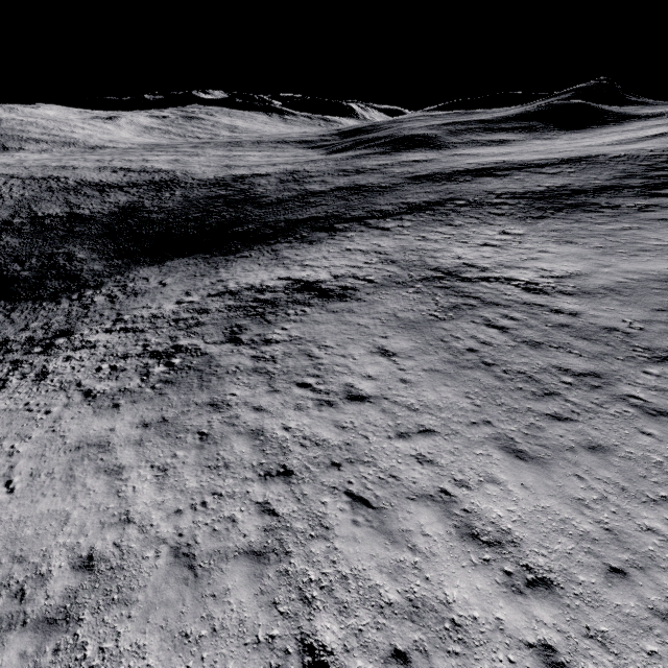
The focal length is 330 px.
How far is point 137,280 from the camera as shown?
35562 mm

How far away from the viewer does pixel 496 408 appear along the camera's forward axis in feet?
32.9

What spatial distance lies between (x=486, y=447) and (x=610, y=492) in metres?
2.55

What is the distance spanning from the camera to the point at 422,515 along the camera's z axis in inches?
292

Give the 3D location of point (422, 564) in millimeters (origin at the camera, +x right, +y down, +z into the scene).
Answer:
(1724, 4498, 6527)

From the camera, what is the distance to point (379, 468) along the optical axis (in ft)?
28.7

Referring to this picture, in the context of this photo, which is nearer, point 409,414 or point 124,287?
point 409,414

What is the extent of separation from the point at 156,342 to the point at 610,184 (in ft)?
137

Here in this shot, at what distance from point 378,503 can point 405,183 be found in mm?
49098

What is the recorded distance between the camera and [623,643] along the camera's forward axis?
5.13 metres

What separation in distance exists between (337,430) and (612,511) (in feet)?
21.6

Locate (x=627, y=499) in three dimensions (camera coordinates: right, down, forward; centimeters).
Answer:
(622, 350, 707)

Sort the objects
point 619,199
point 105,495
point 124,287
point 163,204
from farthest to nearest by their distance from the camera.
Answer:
point 163,204 > point 124,287 > point 619,199 > point 105,495

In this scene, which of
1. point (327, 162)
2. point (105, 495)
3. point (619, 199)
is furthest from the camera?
point (327, 162)

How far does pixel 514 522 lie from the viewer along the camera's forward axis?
22.9 ft

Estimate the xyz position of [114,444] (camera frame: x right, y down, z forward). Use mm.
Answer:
(-7591, 3804, 11539)

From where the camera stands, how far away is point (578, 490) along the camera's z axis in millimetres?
7414

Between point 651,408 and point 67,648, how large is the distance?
14.4m

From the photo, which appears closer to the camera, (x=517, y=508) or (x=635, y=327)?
(x=517, y=508)

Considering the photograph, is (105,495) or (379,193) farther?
(379,193)

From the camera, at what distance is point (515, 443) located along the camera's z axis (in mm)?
8812

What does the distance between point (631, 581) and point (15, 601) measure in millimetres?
12063

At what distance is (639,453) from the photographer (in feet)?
26.2
